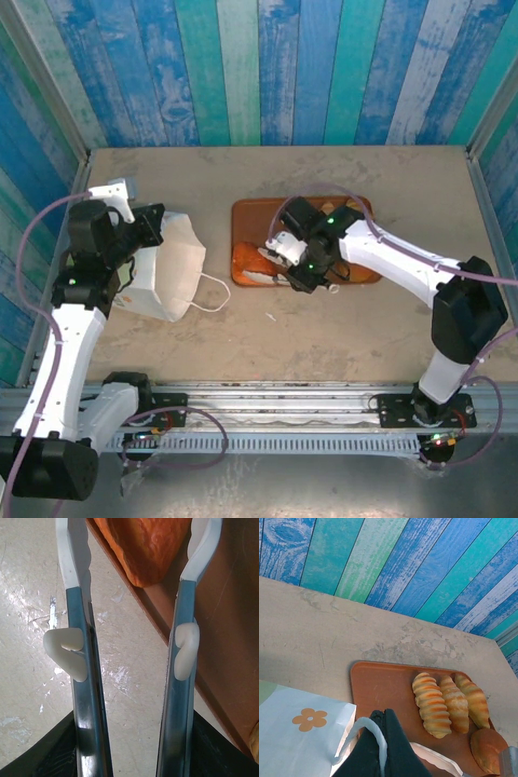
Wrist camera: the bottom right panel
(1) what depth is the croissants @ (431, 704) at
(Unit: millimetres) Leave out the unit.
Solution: 451
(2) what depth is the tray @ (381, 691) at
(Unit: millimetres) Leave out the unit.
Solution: 454
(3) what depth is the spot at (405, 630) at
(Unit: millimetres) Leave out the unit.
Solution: 639
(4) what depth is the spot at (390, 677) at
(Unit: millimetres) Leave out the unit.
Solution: 490
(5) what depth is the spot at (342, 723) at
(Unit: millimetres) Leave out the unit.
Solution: 168
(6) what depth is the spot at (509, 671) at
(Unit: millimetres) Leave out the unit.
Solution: 807
